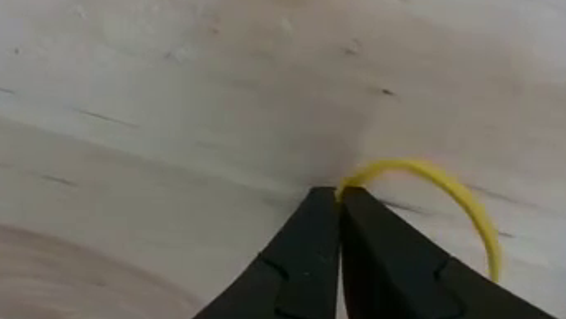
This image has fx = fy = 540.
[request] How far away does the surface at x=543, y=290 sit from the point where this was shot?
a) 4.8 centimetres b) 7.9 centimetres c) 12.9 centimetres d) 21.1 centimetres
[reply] c
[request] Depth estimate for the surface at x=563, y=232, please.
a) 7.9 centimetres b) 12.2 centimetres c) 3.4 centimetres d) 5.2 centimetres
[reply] b
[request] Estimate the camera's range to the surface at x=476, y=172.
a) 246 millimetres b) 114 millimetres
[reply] b
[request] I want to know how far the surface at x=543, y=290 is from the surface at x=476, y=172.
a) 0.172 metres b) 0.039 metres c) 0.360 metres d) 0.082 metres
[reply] b
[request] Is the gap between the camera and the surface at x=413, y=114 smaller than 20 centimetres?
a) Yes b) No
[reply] a
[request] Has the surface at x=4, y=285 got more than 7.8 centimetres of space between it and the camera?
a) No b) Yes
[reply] b
